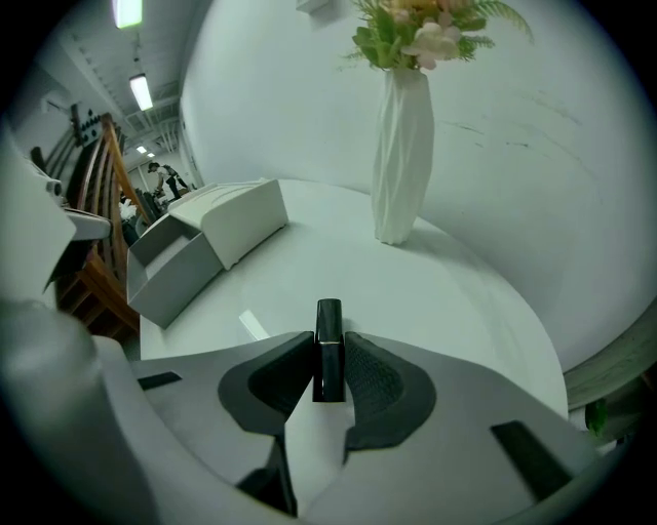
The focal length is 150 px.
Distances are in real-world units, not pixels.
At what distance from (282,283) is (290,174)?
1.693ft

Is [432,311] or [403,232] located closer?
[432,311]

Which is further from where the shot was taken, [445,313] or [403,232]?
[403,232]

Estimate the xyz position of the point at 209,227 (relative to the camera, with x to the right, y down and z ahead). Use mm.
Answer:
(-143, -36, 158)

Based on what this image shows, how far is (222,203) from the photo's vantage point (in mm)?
163

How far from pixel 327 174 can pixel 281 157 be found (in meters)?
0.24

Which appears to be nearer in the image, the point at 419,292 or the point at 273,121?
the point at 419,292

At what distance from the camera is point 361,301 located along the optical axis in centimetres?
15.4

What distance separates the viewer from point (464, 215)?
248 mm

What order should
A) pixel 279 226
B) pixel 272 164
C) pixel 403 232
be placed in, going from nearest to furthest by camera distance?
1. pixel 403 232
2. pixel 279 226
3. pixel 272 164

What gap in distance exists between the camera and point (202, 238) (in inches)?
6.17

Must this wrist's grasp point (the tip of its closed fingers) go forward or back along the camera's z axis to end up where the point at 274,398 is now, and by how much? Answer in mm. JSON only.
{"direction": "back", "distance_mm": 49}

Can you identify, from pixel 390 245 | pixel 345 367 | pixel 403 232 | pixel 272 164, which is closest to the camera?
pixel 345 367

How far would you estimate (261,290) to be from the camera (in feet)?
0.56

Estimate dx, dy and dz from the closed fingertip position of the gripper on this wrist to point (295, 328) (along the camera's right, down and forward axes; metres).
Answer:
(-0.025, 0.014, 0.030)

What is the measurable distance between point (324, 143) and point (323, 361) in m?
0.48

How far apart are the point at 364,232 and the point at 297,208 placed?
16.9 centimetres

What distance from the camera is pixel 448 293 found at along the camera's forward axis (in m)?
0.15

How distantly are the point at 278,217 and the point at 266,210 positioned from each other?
3.0cm

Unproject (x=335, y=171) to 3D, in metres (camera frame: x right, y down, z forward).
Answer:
(0.015, -0.245, 0.411)

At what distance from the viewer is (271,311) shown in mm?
152

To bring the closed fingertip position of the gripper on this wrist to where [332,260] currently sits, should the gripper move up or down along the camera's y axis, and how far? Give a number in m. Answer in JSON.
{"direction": "up", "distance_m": 0.048}

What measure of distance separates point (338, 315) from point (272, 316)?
2.78 inches

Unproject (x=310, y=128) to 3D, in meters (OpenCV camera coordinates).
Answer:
(-0.056, -0.377, 0.377)

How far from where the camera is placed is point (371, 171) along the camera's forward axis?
342 millimetres

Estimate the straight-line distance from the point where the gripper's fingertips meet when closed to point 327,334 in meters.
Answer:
0.01

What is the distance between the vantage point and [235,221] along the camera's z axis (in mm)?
186
